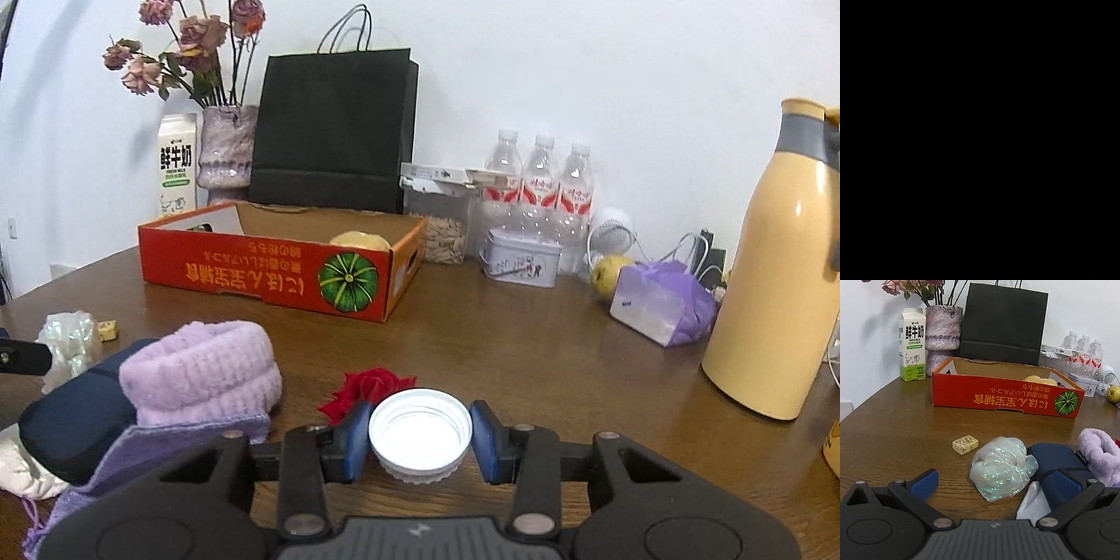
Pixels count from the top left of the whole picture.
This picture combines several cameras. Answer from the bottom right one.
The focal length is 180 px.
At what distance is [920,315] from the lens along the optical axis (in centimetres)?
46.9

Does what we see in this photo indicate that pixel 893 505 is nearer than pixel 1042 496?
Yes

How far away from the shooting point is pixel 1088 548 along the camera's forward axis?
0.123 feet

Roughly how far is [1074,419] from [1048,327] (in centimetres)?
41.7

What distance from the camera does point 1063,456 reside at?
0.652 ft

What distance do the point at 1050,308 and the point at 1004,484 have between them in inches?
26.44

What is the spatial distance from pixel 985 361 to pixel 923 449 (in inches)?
15.00

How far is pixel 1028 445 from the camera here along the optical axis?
0.895 ft

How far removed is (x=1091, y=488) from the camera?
0.078 meters

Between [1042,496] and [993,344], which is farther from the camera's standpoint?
[993,344]

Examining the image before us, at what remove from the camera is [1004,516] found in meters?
0.158

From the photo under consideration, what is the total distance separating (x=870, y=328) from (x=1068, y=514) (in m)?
0.847

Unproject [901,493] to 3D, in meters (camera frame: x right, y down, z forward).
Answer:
(-0.040, 0.037, 0.080)

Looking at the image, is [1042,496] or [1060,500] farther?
[1042,496]

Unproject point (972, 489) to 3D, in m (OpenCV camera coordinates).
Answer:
(-0.009, 0.076, 0.189)

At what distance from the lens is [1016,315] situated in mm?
483

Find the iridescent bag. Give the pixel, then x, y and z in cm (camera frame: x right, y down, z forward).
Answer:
(1002, 470), at (2.0, 4.7, 16.1)

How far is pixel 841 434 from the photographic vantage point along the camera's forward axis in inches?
9.99
